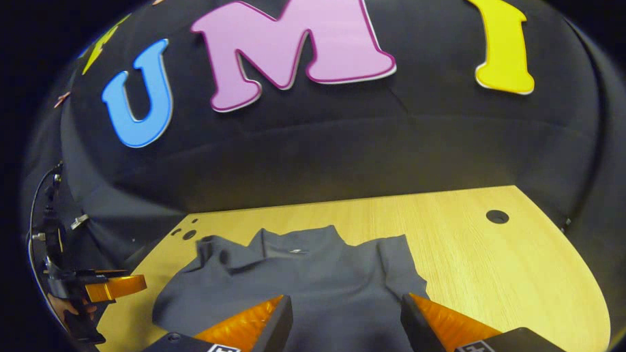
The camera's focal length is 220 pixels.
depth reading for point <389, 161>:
44 centimeters.
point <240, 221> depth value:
57 centimeters.
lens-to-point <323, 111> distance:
39 centimeters.
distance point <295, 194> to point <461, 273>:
41 centimeters.
